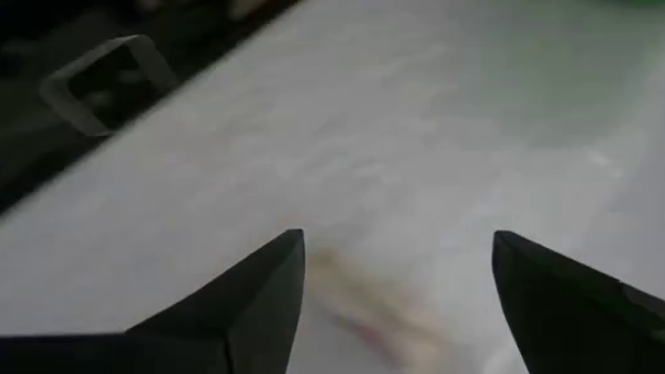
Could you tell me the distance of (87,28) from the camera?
187 mm

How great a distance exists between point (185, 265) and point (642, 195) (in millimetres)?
228

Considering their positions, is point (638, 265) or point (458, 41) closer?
point (638, 265)

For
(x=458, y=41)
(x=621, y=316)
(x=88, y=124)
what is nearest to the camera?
(x=621, y=316)

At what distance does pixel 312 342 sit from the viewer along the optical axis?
17.9 cm

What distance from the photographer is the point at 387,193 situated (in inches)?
7.99

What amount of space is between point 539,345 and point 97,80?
7.93 inches

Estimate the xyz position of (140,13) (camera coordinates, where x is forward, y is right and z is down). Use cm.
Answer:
(20.1, -9.1, -8.3)

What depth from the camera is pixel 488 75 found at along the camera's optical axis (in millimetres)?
227

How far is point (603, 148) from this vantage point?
0.690 feet

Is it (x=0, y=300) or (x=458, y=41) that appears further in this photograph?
(x=458, y=41)

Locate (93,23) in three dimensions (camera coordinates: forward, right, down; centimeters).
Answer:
(18.8, -10.6, -7.3)

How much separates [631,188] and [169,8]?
0.826ft

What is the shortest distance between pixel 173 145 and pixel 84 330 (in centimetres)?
9.1

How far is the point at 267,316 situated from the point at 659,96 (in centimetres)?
25.9

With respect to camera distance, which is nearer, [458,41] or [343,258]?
[343,258]

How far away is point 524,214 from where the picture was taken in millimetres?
198

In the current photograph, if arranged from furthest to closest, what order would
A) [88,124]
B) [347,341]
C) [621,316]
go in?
[88,124]
[347,341]
[621,316]

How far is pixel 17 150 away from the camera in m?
0.205

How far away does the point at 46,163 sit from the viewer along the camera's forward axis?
0.691 feet

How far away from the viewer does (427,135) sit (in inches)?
8.42

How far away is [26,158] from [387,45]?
193 millimetres

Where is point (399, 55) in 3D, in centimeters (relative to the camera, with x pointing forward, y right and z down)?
(23.3, 3.9, -7.5)
